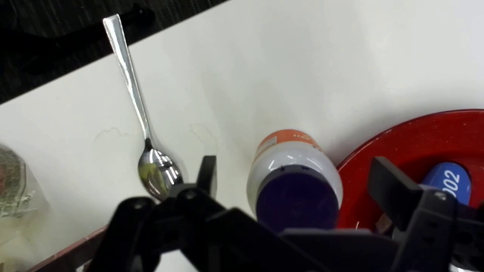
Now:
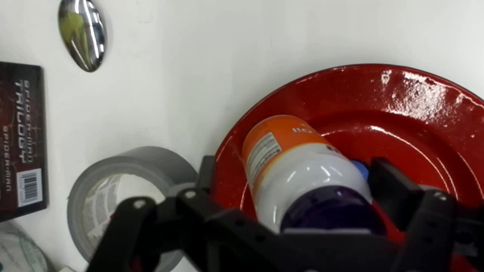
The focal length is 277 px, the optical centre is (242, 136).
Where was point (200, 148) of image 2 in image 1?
hidden
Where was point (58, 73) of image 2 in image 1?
hidden
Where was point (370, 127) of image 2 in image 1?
hidden
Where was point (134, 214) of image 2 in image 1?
on the gripper
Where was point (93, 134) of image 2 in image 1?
hidden
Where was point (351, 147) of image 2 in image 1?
hidden
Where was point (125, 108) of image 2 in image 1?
hidden
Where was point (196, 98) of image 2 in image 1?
hidden
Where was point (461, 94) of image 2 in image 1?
out of view
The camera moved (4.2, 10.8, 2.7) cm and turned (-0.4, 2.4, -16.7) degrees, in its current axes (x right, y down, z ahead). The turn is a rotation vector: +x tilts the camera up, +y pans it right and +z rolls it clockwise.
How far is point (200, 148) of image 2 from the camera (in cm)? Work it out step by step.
In image 1: hidden, so can't triangulate
Estimated depth: about 26.1 cm
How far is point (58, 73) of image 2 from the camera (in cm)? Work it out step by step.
In image 1: hidden, so can't triangulate
Estimated depth: about 26.6 cm
